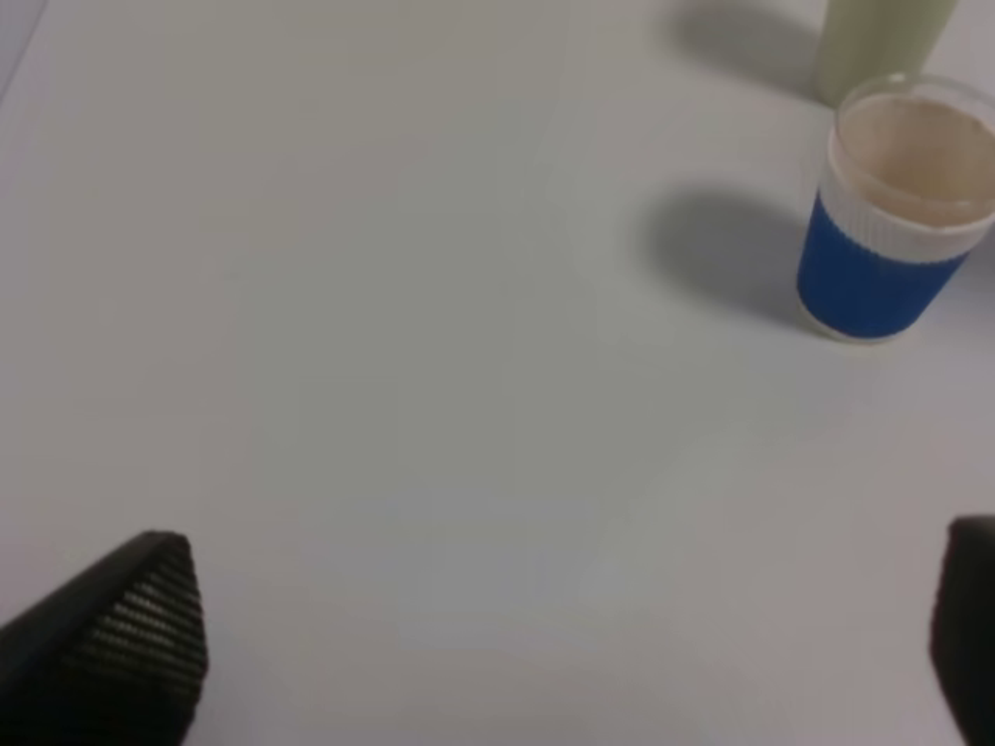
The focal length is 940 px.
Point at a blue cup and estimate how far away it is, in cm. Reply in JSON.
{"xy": [904, 210], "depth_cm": 33.7}
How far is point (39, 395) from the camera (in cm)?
40.0
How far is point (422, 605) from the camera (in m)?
0.35
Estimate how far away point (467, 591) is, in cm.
35.2
